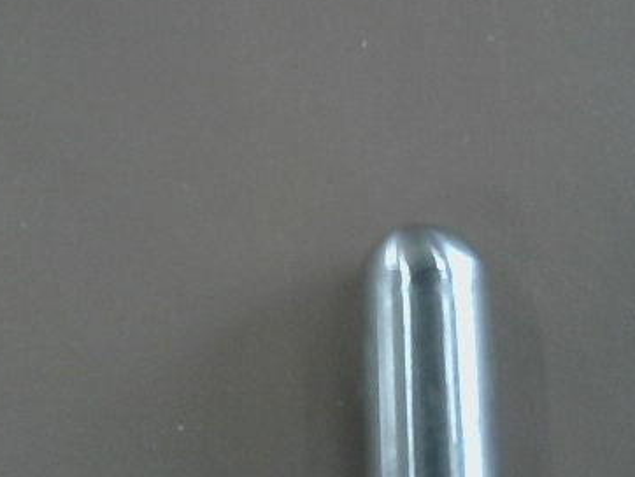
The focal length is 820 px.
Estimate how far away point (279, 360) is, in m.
0.164
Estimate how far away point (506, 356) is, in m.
0.164
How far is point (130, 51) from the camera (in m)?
0.171
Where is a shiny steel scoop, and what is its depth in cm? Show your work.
Position in the image: (428, 386)
Endpoints: (367, 419), (492, 414)
Apparent span = √((492 - 367)² + (419 - 414)²) = 125 px
Actual span ≈ 2.3 cm
Distance from the camera = focal length × actual span / apparent span = 820 × 2.3 / 125 = 15.1 cm
